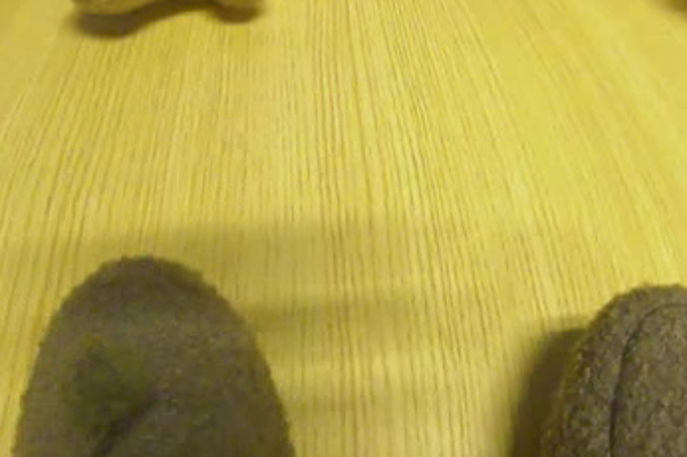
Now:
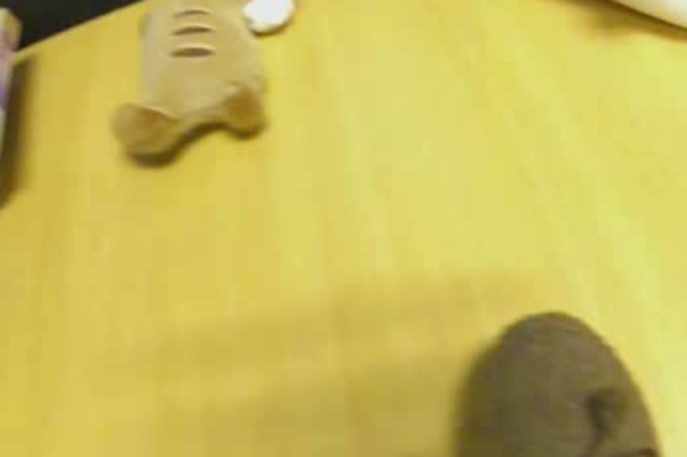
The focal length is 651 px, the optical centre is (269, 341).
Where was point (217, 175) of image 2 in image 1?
[185, 57]
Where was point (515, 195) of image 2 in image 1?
[584, 146]
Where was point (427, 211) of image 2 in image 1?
[471, 139]
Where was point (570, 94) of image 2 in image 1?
[646, 60]
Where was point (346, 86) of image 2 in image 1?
out of view
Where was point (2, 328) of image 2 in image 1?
out of view
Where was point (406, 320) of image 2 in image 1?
[432, 270]
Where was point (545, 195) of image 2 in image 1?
[620, 154]
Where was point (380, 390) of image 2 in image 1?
[381, 355]
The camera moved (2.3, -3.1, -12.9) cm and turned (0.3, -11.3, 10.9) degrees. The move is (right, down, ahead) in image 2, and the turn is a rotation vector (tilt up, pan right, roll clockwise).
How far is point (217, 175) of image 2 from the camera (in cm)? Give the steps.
Same point in image 1: (185, 57)
Lens distortion: too large to triangulate
Estimated depth ≈ 45.2 cm
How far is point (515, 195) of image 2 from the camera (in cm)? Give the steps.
Same point in image 1: (584, 146)
Lens distortion: too large to triangulate
Estimated depth ≈ 35.8 cm
